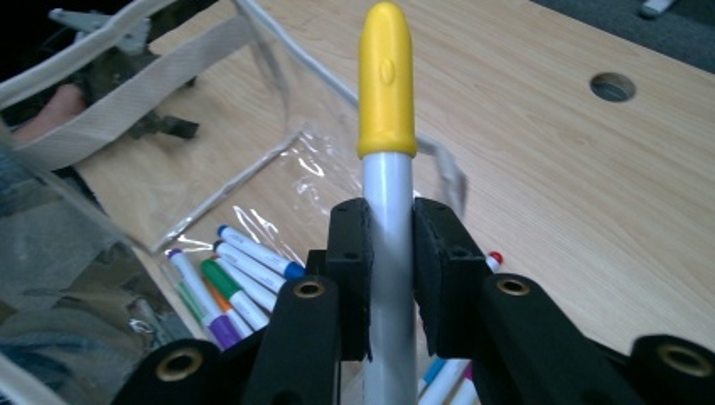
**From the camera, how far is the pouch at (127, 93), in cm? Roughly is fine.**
About 27 cm from the camera.

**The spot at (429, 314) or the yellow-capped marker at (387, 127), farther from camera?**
Farther: the yellow-capped marker at (387, 127)

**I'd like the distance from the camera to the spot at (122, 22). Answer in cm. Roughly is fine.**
About 24 cm.

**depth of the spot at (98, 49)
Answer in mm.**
It's 228 mm away.

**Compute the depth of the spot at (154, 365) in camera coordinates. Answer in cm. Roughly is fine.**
Somewhere near 6 cm.

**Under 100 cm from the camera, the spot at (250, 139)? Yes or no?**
yes

